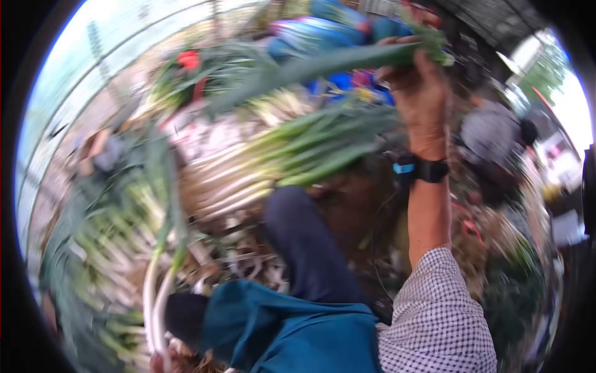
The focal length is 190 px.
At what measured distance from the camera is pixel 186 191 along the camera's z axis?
1.742 ft

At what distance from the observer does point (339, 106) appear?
30.05 inches

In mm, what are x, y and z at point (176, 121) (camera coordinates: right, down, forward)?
(-817, -445, 933)

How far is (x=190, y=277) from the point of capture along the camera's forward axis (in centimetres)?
61.1

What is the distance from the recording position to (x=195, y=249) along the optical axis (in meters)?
0.653

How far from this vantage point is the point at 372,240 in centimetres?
88.5

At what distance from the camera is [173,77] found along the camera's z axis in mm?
946

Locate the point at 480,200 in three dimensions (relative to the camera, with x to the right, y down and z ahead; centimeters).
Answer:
(155.0, 7.0, 117.6)

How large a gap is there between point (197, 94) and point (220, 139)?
39.2cm

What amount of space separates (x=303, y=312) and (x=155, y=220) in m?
0.720

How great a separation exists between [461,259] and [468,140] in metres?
0.799

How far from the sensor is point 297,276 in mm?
425

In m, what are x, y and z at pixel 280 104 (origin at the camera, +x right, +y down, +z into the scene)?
(-0.150, -0.506, 1.005)

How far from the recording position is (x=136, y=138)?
2.537ft

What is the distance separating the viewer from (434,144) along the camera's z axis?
227 millimetres

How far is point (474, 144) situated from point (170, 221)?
64.28 inches
